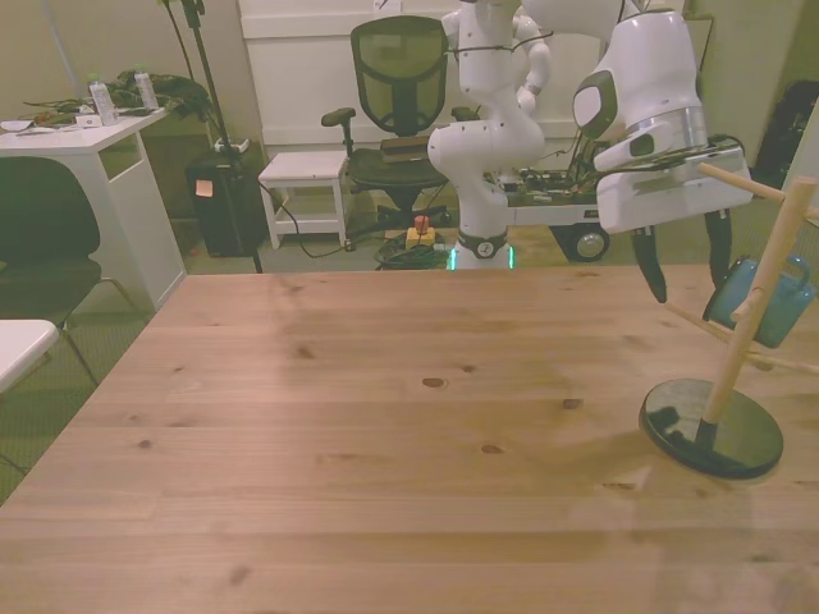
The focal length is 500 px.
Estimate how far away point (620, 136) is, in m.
0.704
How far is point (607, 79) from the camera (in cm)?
64.2
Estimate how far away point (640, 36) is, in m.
0.591
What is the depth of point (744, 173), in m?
0.629
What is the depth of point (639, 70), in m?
0.597
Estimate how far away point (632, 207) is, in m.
0.606
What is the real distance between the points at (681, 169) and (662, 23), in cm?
16.9
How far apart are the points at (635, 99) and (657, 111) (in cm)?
3.4
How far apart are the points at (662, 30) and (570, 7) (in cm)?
21.6
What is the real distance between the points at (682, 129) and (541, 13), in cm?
32.6
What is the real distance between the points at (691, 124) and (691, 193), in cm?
8.2
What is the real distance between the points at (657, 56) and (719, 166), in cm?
15.9
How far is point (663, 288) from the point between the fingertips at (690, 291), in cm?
4.8
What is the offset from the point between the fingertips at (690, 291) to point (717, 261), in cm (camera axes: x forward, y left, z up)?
-0.1, -3.4, 3.8
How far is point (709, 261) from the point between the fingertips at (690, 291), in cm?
5.2
